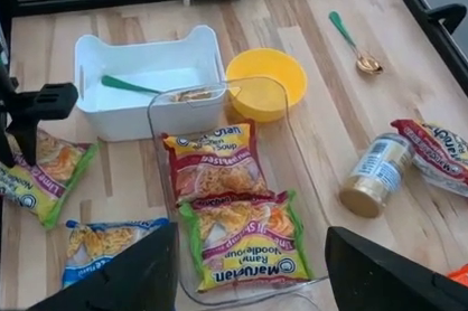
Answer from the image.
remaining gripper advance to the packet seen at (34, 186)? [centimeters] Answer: Around 32.5cm.
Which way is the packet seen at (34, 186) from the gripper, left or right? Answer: Left.
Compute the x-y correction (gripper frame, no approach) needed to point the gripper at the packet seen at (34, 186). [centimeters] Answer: Left: 24.6cm, down: 11.3cm.
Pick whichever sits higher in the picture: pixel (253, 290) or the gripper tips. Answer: The gripper tips.
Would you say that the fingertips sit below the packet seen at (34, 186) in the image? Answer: Yes.
